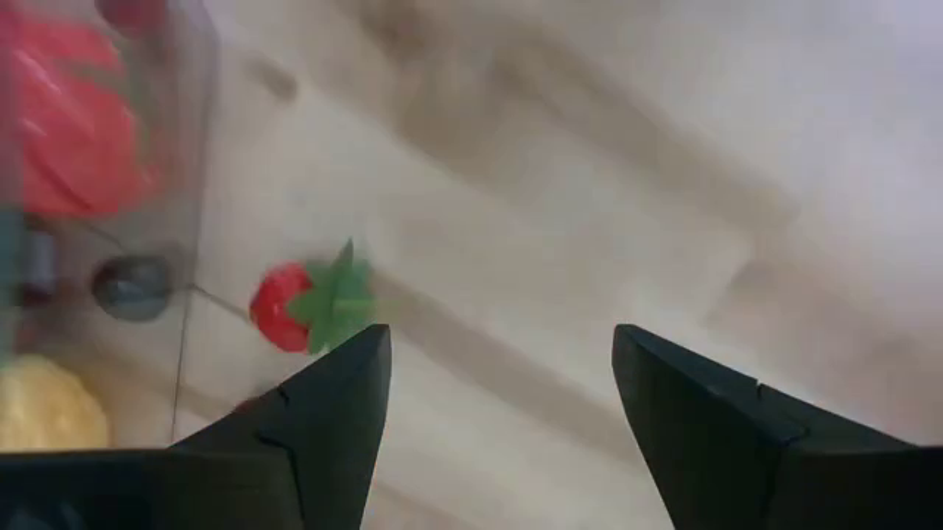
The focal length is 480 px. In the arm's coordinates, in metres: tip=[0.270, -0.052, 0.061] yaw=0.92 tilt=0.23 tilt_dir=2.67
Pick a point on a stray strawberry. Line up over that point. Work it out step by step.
Stray strawberry: at (307, 306)
Spot straight below the gripper: (506, 289)
Gap right in the image: about -0.065 m
Gap up in the image: about -0.002 m
Image right, in the arm's axes = (cos(yaw), sin(yaw)) = (cos(0.92), sin(0.92)) = (0.606, 0.796)
Image up, in the arm's axes = (-sin(yaw), cos(yaw)) = (-0.796, 0.606)
Move = gap right * image right + gap up * image up = -0.065 * (0.606, 0.796) + (-0.002) * (-0.796, 0.606) = (-0.038, -0.053) m
Goal = tip + move = (0.270, -0.052) + (-0.038, -0.053) = (0.232, -0.105) m
Length of the move = sqrt((-0.038)^2 + (-0.053)^2) = 0.065 m
Lined up before moving (within 0.02 m)? 0.065 >= 0.02, so no
